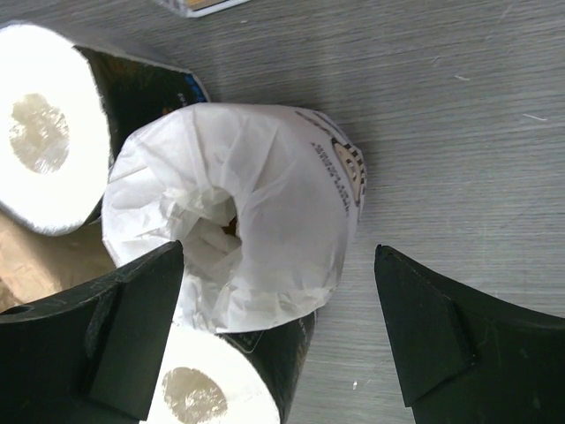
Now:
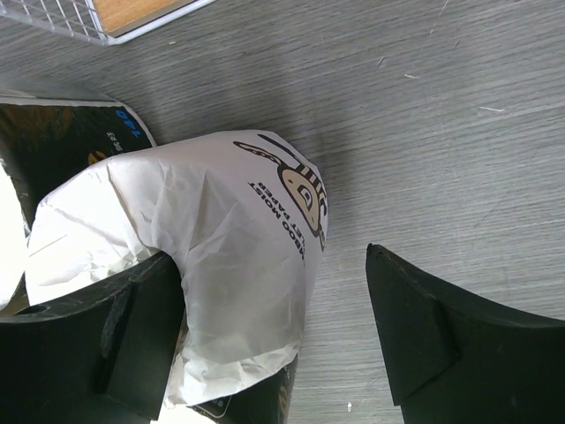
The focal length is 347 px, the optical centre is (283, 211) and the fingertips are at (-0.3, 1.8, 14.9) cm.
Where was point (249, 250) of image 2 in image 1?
[305, 198]
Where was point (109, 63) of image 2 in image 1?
[183, 34]
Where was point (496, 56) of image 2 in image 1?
[547, 68]
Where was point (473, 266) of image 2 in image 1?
[494, 265]
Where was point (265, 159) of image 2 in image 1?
[321, 130]
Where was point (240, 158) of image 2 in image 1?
[303, 123]
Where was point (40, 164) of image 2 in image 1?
[127, 107]
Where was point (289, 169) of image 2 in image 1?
[339, 143]
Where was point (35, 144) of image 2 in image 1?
[126, 88]
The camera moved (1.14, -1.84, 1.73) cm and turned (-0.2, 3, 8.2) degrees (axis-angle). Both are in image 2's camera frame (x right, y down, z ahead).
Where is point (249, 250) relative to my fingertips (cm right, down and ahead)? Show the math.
In image 1: (305, 198)
Lens distortion: small
Corrected for the turn = (305, 198) rotated by (0.2, -3, -8.2) degrees = (285, 195)
Shift in y = 195 - 250 = -55 px
Pixels from centre = 195 - 211 = -16 px
Depth = (focal length · move down - pixels from centre · move ahead) / shift = (347 · (-1.84) - (-16) · 1.73) / (-55) = (-638.48 - (-27.68)) / (-55) = -610.8 / (-55) = 11.1 cm
Right of the camera = (x - centre x) · depth / focal length = (249 - 283) · 11.1 / 347 = -1.1 cm
Down from the camera = (y - centre y) · depth / focal length = (250 - 211) · 11.1 / 347 = 1.2 cm
Offset = (right, down, depth) - fingertips = (-1.1, 1.2, 11.1) - (-0.3, 1.8, 14.9) = (-0.8, -0.6, -3.8) cm
Would the fingertips close on that exact spot? no
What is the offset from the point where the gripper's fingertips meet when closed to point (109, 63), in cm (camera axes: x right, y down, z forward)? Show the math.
In image 1: (183, 34)
Lens distortion: small
Corrected for the turn = (183, 34) rotated by (0.2, -3, -8.2) degrees = (138, 47)
Shift in x = 138 - 109 = 29 px
Pixels from centre = 138 - 283 = -145 px
Depth = (focal length · move right - pixels from centre · move ahead) / shift = (347 · 1.14 - (-145) · 1.73) / 29 = (395.58 - (-250.85)) / 29 = 646.43 / 29 = 22.3 cm
Right of the camera ≈ -11.3 cm
Down from the camera ≈ -9.7 cm
Offset = (right, down, depth) - fingertips = (-11.3, -9.7, 22.3) - (-0.3, 1.8, 14.9) = (-11.0, -11.5, 7.4) cm
Would the fingertips close on that exact spot? no
